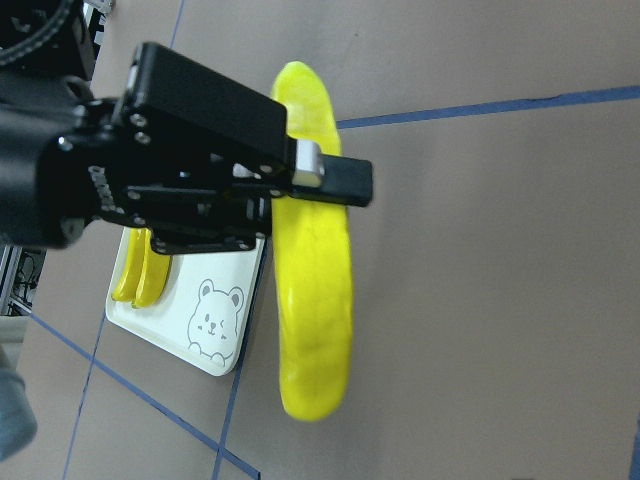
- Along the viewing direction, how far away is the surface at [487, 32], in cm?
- Roughly 42.3 cm from the viewpoint.
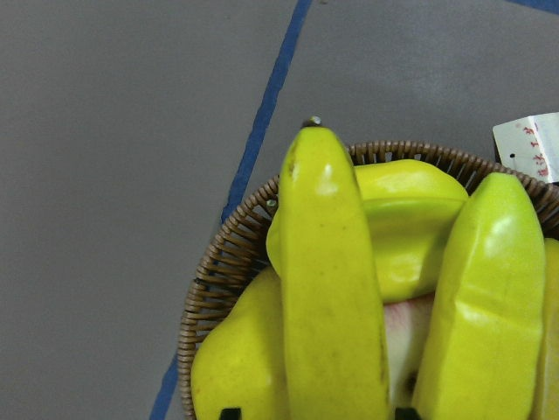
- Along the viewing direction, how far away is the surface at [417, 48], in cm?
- Roughly 25.7 cm from the viewpoint.
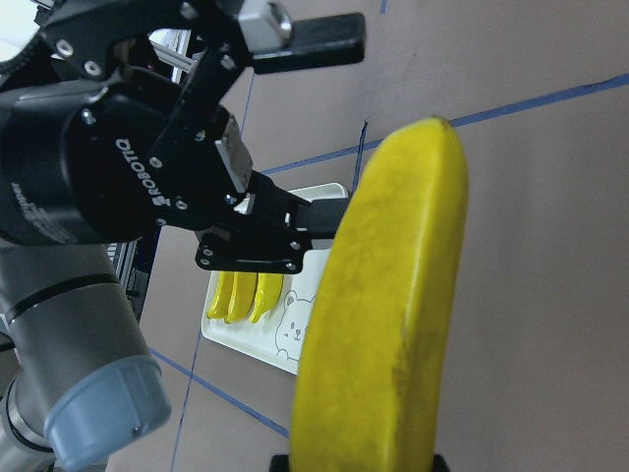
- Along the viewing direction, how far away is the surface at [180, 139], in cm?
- Roughly 20.0 cm from the viewpoint.
